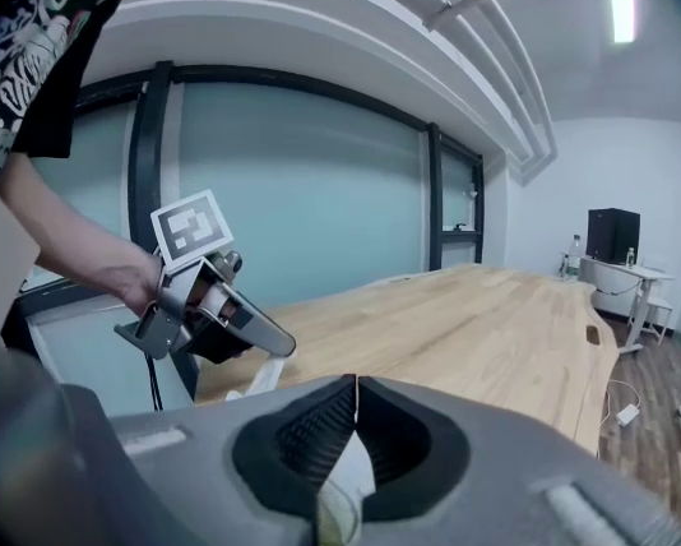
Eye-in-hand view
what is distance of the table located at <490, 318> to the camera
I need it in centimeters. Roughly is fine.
39 cm
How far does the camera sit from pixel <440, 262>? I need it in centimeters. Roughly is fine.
145 cm
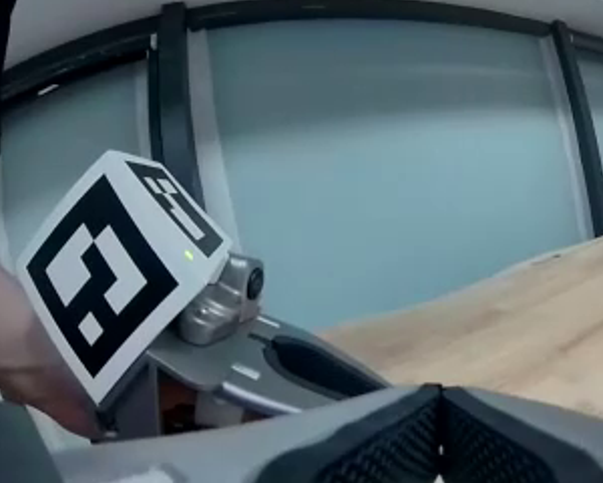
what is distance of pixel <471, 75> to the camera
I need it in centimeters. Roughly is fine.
105 cm
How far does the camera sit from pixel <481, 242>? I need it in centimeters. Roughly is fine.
107 cm
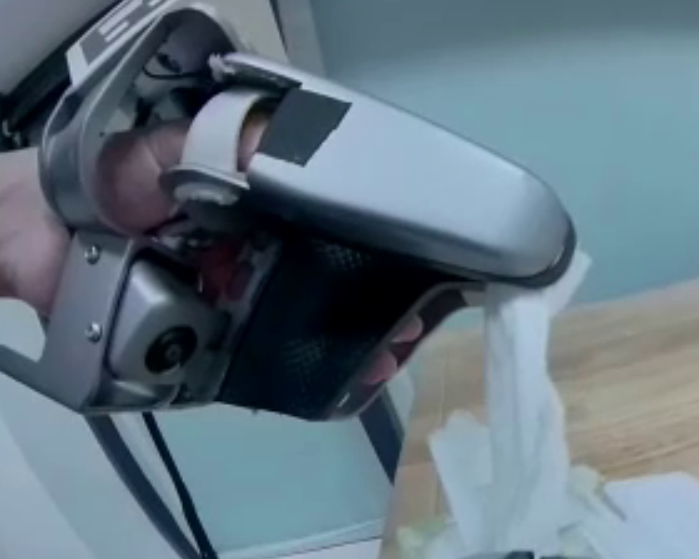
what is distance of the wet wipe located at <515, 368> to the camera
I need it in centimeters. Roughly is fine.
9 cm
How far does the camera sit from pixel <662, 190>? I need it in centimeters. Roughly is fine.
78 cm
